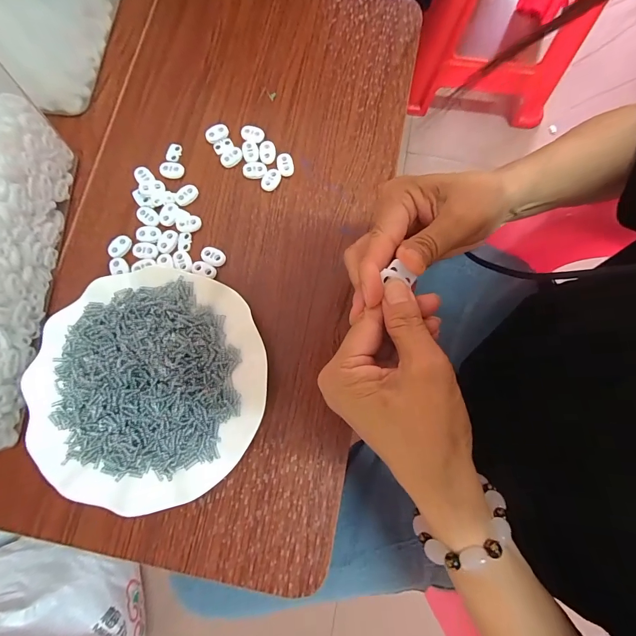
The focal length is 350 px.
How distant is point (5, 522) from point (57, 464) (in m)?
0.075

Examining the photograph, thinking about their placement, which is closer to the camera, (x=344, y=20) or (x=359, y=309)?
(x=359, y=309)

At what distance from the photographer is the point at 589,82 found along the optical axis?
85.7 centimetres

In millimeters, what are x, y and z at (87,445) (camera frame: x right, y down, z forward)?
(-176, 98, 266)

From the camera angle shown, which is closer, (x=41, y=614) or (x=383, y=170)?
(x=383, y=170)

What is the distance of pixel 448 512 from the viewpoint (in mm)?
173

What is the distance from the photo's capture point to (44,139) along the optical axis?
0.296m

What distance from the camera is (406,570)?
359 mm

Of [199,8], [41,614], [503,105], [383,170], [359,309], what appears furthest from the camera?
[503,105]

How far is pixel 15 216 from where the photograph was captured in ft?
0.893

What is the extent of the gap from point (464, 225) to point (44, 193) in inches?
13.35

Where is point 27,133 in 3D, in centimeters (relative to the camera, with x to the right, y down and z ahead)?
(-23.2, -14.8, 27.7)

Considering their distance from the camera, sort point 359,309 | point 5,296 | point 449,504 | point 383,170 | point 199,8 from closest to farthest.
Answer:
1. point 449,504
2. point 359,309
3. point 5,296
4. point 383,170
5. point 199,8

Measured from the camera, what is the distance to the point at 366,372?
188mm

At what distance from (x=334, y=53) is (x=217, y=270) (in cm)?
26.8

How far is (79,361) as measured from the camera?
0.900 ft

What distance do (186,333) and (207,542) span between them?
0.549 feet

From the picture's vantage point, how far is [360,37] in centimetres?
37.5

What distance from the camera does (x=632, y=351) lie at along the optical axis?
0.326 m

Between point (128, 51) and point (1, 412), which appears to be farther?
point (128, 51)

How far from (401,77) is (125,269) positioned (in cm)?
33.9

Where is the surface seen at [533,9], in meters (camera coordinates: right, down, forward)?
(0.614, -0.878, 0.987)

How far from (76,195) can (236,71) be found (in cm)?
20.4
